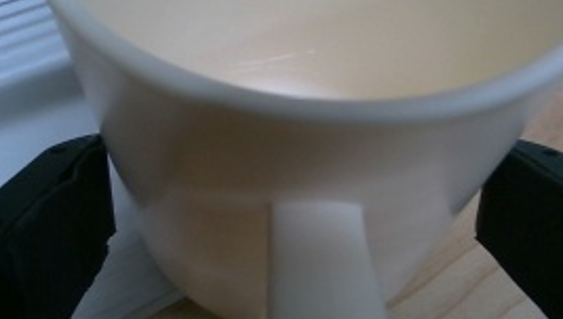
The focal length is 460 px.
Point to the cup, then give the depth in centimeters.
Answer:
(329, 15), 13.7 centimeters

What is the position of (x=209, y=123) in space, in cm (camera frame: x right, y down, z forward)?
(-0.8, -0.4, 5.1)

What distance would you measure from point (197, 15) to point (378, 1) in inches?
1.98

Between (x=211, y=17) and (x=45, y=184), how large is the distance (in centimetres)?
7.3

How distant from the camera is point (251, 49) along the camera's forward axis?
5.65 inches

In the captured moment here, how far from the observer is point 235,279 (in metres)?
0.09

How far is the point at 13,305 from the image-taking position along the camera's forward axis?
6.6cm

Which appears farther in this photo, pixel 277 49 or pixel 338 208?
pixel 277 49

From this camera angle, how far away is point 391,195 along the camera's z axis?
0.06 m

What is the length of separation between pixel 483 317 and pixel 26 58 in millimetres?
177

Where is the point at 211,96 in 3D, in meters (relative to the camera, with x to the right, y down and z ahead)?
(-0.007, -0.007, 0.048)

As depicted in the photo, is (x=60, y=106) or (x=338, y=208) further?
(x=60, y=106)

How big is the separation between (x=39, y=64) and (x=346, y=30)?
11.1 cm

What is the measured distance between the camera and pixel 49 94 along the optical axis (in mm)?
154

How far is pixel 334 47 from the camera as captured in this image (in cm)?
14.5

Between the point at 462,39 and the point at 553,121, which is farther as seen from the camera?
the point at 553,121

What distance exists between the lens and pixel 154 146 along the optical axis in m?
0.06

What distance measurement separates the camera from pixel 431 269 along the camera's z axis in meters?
0.15
